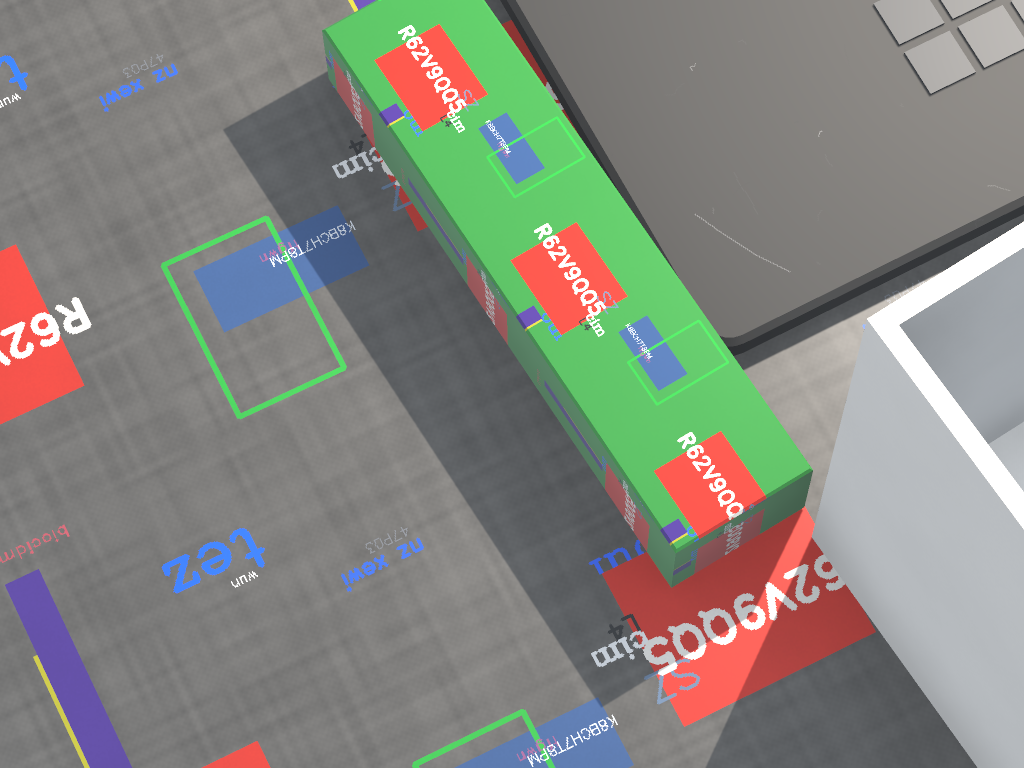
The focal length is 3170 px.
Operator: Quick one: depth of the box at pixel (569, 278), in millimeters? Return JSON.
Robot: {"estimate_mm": 924}
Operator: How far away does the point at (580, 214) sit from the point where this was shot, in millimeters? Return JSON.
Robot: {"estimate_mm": 932}
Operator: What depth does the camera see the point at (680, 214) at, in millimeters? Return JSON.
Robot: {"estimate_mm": 956}
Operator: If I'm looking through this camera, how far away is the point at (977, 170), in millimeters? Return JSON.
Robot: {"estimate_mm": 960}
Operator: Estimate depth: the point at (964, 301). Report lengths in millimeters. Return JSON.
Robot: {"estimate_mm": 789}
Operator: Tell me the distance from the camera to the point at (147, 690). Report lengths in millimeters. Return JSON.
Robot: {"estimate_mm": 917}
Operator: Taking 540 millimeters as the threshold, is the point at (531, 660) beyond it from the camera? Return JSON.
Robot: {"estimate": true}
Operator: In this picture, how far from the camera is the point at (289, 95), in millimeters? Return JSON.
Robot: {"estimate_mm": 985}
